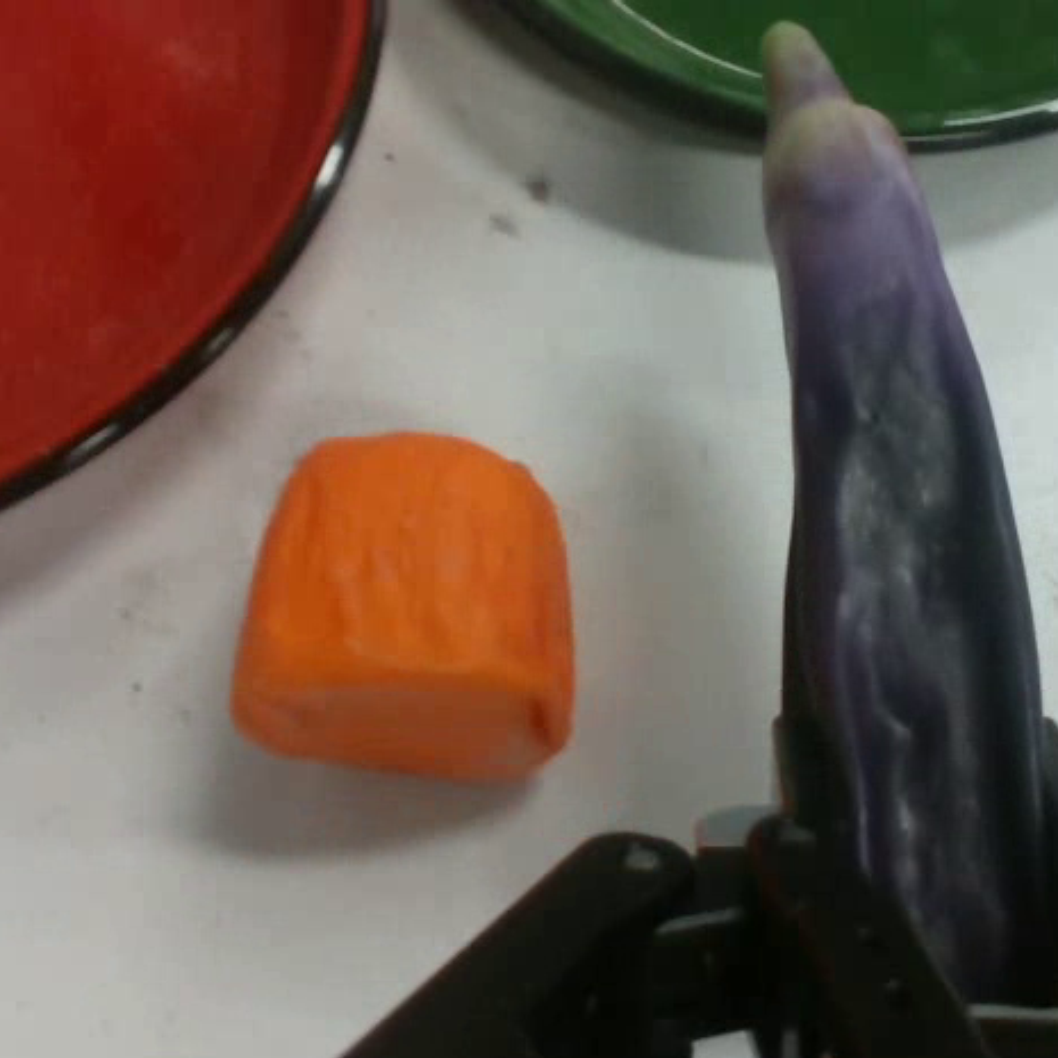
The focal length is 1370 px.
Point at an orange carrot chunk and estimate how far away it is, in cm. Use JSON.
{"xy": [408, 620], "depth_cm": 22.4}
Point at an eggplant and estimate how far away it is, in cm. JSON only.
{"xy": [908, 620], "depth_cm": 16.5}
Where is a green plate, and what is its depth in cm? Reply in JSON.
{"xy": [965, 73], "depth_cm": 30.3}
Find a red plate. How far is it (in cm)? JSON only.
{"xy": [155, 146], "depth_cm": 30.1}
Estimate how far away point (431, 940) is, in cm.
25.3
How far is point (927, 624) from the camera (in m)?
0.165
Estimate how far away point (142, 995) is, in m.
0.253
